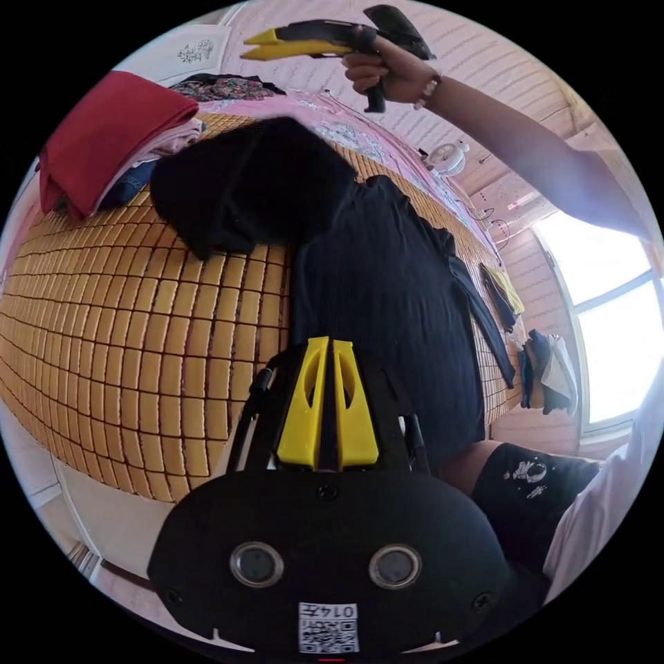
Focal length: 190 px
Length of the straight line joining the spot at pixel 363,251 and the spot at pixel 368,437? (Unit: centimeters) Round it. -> 28 centimeters.
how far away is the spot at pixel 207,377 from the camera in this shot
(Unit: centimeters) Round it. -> 15 centimeters.
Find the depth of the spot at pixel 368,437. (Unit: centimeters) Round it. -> 7 centimeters.
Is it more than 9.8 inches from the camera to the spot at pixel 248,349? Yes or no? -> No.
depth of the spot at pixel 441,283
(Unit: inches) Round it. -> 15 inches.
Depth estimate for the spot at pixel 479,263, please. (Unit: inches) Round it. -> 24 inches.
